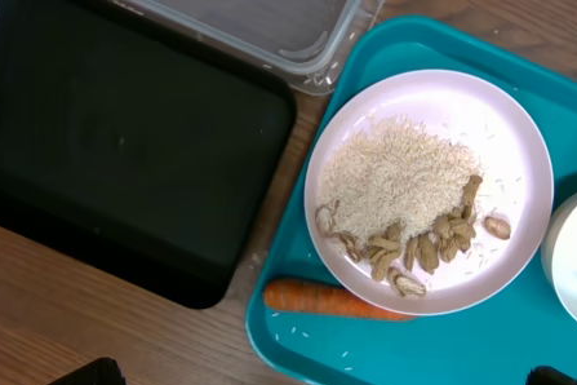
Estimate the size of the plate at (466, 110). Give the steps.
Physical span ≈ 18.8 cm
Endpoints: (305, 192), (553, 192)
Span in pixels = 553 − 305 = 248 px
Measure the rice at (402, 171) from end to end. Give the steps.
Physical span ≈ 10.6 cm
Endpoints: (336, 226), (442, 139)
Span in pixels = √((442 − 336)² + (226 − 139)²) = 137 px
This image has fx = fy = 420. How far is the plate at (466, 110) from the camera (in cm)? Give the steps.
Distance from the camera = focal length × physical span ÷ span in pixels = 420 × 18.8 ÷ 248 = 31.8 cm
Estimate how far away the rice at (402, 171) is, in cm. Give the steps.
Distance from the camera = focal length × physical span ÷ span in pixels = 420 × 10.6 ÷ 137 = 32.5 cm
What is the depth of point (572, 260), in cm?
33.5
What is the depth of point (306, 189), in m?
0.322
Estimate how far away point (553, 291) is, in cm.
34.8
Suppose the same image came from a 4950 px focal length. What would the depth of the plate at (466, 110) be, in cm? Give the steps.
Distance from the camera = focal length × physical span ÷ span in pixels = 4950 × 18.8 ÷ 248 = 375.2 cm
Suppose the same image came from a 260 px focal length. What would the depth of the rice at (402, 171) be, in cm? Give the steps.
Distance from the camera = focal length × physical span ÷ span in pixels = 260 × 10.6 ÷ 137 = 20.1 cm
